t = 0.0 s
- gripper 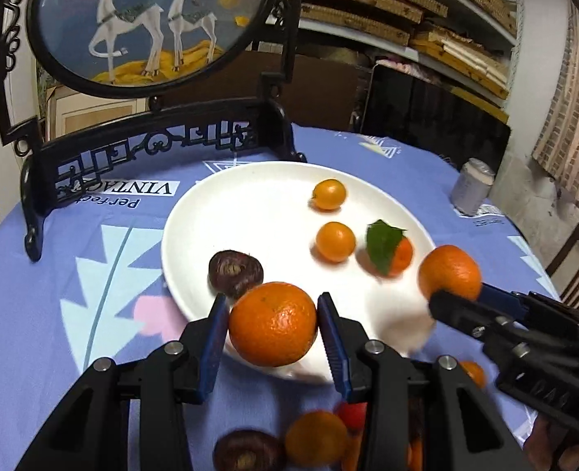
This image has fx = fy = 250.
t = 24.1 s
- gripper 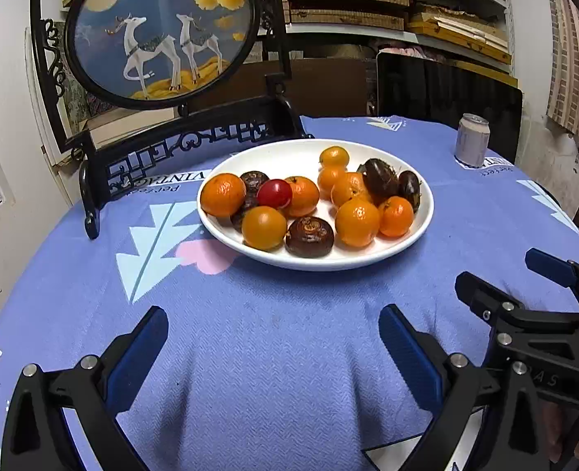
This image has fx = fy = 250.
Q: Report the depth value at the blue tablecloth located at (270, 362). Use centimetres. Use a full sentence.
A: As far as I can tell, the blue tablecloth located at (270, 362) is 15.4 centimeters from the camera.
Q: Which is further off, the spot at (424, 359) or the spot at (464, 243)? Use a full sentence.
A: Between the spot at (464, 243) and the spot at (424, 359), the one that lies farther from the camera is the spot at (464, 243).
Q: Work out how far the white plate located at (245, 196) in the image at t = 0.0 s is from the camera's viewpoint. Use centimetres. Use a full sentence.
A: The distance from the camera to the white plate located at (245, 196) in the image at t = 0.0 s is 27.3 centimeters.
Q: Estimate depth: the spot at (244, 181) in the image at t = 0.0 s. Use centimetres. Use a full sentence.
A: Looking through the camera, the spot at (244, 181) in the image at t = 0.0 s is about 27.8 centimeters away.
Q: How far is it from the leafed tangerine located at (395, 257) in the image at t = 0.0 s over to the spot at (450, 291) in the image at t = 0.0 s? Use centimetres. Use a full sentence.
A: The leafed tangerine located at (395, 257) in the image at t = 0.0 s and the spot at (450, 291) in the image at t = 0.0 s are 8.9 centimeters apart.
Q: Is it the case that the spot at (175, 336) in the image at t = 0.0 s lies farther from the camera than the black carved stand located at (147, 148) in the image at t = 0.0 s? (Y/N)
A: N
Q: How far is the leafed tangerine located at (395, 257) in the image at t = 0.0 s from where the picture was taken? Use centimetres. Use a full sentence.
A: The leafed tangerine located at (395, 257) in the image at t = 0.0 s is at a depth of 20.9 centimeters.
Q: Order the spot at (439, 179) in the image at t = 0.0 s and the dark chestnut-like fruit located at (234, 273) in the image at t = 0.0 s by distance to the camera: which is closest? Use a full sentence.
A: Of the two, the spot at (439, 179) in the image at t = 0.0 s and the dark chestnut-like fruit located at (234, 273) in the image at t = 0.0 s, the one nearest the camera is the dark chestnut-like fruit located at (234, 273) in the image at t = 0.0 s.
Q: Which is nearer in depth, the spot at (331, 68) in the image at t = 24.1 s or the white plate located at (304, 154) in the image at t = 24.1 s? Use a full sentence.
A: In the comparison between the spot at (331, 68) in the image at t = 24.1 s and the white plate located at (304, 154) in the image at t = 24.1 s, the closer to the camera is the white plate located at (304, 154) in the image at t = 24.1 s.
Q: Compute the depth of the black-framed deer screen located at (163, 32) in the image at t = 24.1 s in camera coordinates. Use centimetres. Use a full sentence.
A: The estimated depth of the black-framed deer screen located at (163, 32) in the image at t = 24.1 s from the camera is 24.2 centimeters.
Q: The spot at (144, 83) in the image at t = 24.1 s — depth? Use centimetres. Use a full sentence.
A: The range from the camera to the spot at (144, 83) in the image at t = 24.1 s is 27.3 centimeters.
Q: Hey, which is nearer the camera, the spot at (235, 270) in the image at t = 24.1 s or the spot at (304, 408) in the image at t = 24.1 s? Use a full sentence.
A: Comparing how far the spot at (235, 270) in the image at t = 24.1 s and the spot at (304, 408) in the image at t = 24.1 s are from the camera, the nearer is the spot at (304, 408) in the image at t = 24.1 s.
